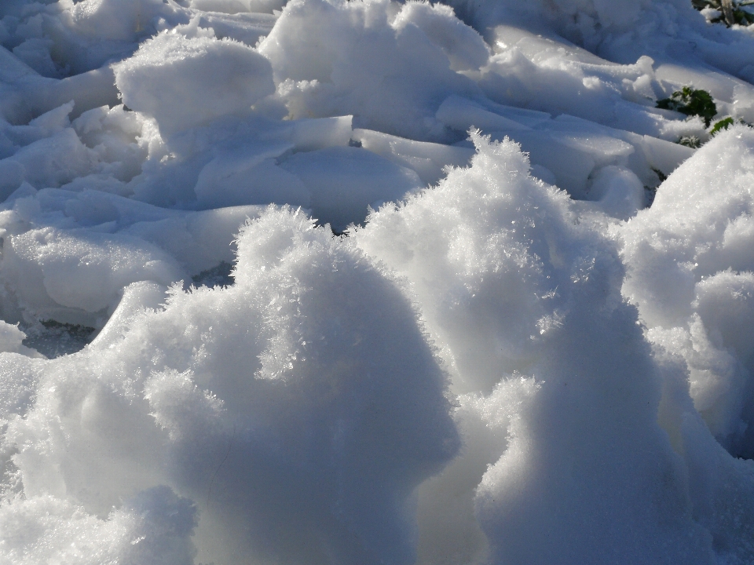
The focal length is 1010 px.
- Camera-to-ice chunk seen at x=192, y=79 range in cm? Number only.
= 75.9
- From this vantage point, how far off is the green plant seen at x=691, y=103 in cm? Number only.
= 87.6
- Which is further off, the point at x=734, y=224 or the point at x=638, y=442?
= point at x=734, y=224
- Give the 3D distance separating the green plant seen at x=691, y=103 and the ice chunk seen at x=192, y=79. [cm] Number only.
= 42.7
